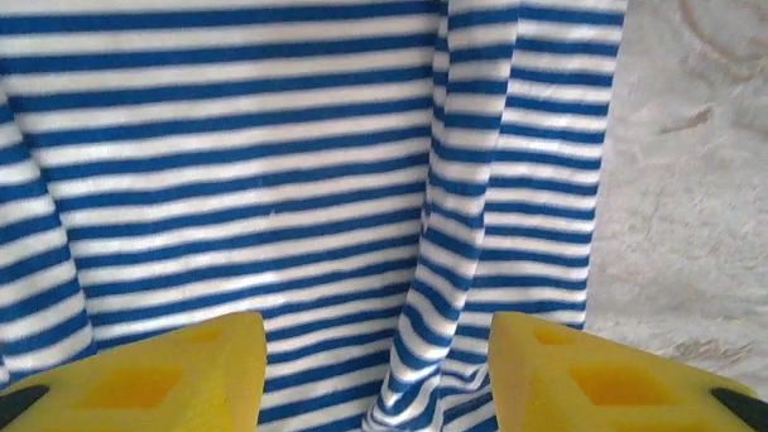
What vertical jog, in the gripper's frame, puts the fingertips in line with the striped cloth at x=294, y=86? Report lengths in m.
up by 0.028 meters

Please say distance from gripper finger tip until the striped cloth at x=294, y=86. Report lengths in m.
0.075 meters

